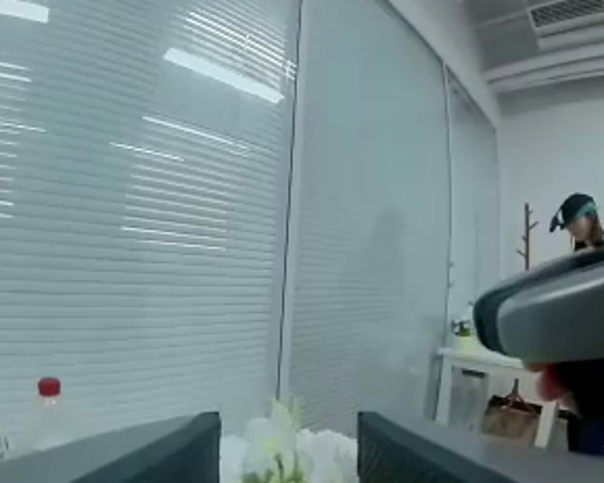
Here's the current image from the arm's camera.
farther object (the point at (80, 145) | the point at (546, 141)):
point at (546, 141)
the point at (90, 214) depth from viewpoint (m):
0.53
camera range to the point at (538, 178) (m):
2.15
far object the point at (496, 132) vs the point at (383, 155):
point at (496, 132)
the point at (477, 362) observed depth (m):
1.27
Euclidean distance the point at (538, 178) to the point at (80, 145) (m):
2.81
